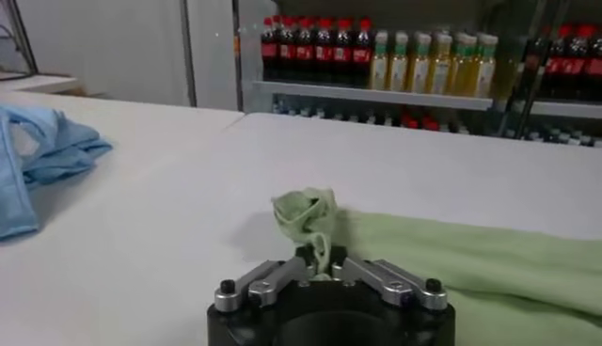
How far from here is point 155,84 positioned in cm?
211.4

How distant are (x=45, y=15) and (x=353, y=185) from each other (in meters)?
2.748

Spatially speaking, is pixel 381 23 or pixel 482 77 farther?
pixel 381 23

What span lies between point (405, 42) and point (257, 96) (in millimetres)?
602

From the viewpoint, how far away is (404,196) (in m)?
0.324

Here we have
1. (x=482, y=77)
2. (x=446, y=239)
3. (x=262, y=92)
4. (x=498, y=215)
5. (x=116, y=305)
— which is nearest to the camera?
(x=116, y=305)

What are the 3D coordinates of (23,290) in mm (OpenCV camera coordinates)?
(-178, 74, 194)

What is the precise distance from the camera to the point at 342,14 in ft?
4.475

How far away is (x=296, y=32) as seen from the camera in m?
1.155

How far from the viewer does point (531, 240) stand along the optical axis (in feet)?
0.822

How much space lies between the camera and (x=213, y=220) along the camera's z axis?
279mm

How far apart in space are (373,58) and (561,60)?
1.968 ft

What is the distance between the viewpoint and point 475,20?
126.0 cm

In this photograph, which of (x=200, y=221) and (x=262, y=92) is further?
(x=262, y=92)

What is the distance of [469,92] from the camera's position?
109.2cm

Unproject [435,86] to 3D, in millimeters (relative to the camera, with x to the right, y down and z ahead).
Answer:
(479, -315, 1109)

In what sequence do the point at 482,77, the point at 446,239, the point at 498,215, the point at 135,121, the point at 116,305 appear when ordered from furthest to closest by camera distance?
1. the point at 482,77
2. the point at 135,121
3. the point at 498,215
4. the point at 446,239
5. the point at 116,305

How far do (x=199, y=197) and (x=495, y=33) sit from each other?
49.59 inches

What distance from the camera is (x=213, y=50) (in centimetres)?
190.9

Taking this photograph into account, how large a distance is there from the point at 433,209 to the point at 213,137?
1.023ft

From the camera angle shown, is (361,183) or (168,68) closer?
(361,183)

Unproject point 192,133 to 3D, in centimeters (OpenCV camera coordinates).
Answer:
(-16.6, -6.1, 46.4)

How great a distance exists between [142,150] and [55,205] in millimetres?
138
